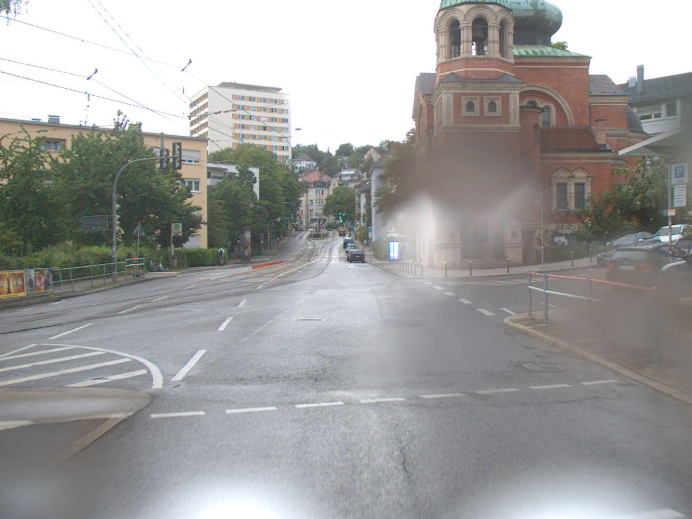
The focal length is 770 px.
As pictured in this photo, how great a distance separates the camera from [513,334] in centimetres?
1396

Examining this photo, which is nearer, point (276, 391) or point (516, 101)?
point (276, 391)

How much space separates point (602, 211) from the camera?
44133mm

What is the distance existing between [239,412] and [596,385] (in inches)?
158

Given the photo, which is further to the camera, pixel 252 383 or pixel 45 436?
pixel 252 383

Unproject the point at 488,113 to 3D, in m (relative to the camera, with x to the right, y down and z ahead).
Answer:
(8.42, -8.18, 44.76)

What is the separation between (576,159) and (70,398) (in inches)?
1773

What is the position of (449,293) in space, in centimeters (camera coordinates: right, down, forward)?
(324, 100, 2387)

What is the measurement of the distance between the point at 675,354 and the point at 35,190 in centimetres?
5760

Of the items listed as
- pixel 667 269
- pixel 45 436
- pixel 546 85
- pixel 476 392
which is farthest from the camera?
pixel 546 85

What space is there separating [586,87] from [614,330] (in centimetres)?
4384

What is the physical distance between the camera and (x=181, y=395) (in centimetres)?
820

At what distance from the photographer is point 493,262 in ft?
146

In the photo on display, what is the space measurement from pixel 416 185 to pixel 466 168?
18288mm

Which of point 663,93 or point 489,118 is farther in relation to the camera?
point 663,93

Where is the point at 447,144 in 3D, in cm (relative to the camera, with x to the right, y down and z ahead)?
(594, -641, 4470)

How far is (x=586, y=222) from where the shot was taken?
45008 mm

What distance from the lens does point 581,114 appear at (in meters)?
52.9

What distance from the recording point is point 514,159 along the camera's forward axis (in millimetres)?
44729

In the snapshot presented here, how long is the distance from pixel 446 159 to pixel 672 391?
37398 millimetres

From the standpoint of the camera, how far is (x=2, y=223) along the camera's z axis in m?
58.6

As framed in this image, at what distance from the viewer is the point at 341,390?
8.48 meters

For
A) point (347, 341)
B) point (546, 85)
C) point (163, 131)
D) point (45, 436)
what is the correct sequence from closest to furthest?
point (45, 436) → point (347, 341) → point (546, 85) → point (163, 131)
